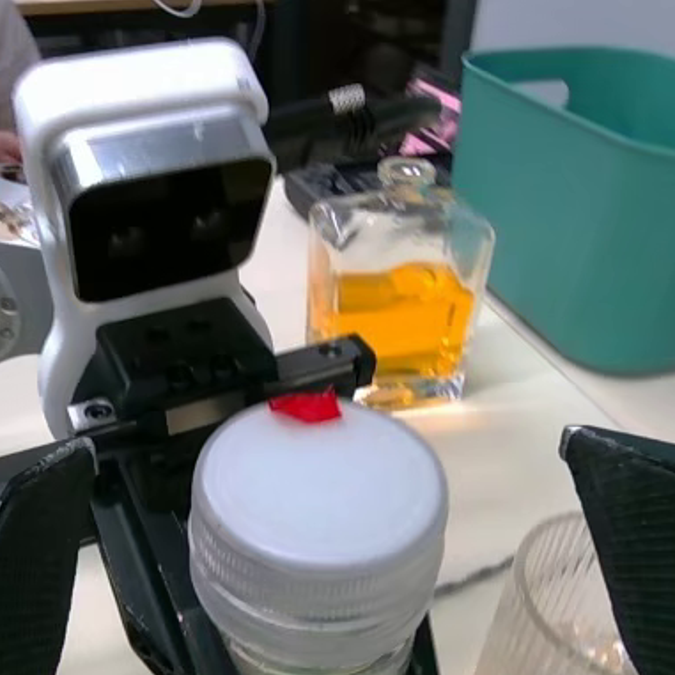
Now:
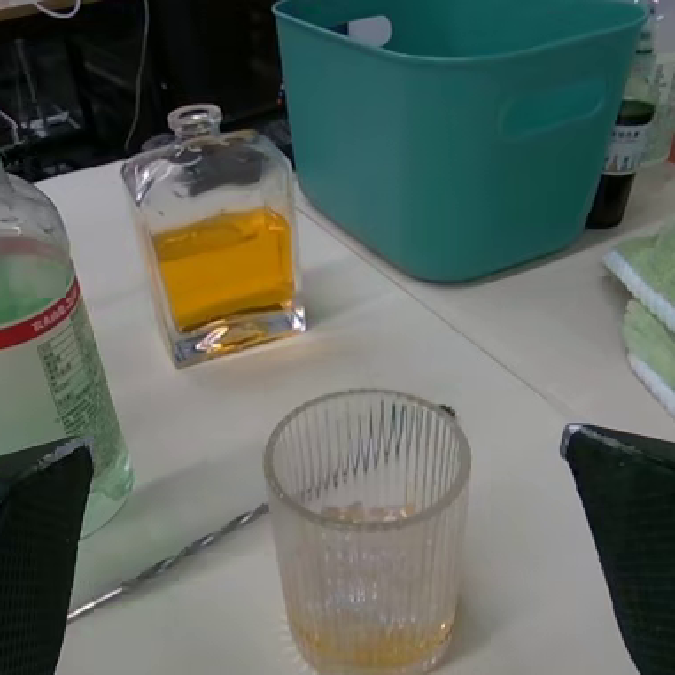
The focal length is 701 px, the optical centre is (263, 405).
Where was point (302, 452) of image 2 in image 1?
[531, 569]
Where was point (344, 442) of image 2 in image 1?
[572, 563]
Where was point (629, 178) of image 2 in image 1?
out of view
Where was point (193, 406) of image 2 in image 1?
hidden
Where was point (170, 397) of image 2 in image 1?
hidden
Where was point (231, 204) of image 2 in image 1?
[420, 262]
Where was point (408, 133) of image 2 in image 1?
[610, 217]
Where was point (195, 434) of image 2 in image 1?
hidden
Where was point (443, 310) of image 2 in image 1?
[603, 402]
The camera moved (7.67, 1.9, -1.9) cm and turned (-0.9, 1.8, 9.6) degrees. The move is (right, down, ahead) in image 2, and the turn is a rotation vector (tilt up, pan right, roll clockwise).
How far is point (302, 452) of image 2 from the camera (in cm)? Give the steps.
In image 1: (531, 569)
Lens distortion: small
Without the rotation = (531, 569) rotated by (0.9, -1.8, -9.6) degrees = (528, 511)
Parallax in x = 528 - 302 = 226 px
Pixels from centre = 528 - 263 = 265 px
Depth = (focal length · move right - pixels from centre · move ahead) / parallax = (701 · 7.67 - 265 · (-1.9)) / 226 = (5376.67 - (-503.5)) / 226 = 5880.17 / 226 = 26.0 cm
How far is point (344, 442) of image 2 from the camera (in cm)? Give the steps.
In image 1: (572, 563)
Lens distortion: small
Without the rotation = (572, 563) rotated by (0.9, -1.8, -9.6) degrees = (566, 498)
Parallax in x = 566 - 344 = 222 px
Pixels from centre = 566 - 263 = 303 px
Depth = (focal length · move right - pixels from centre · move ahead) / parallax = (701 · 7.67 - 303 · (-1.9)) / 222 = (5376.67 - (-575.7)) / 222 = 5952.37 / 222 = 26.8 cm
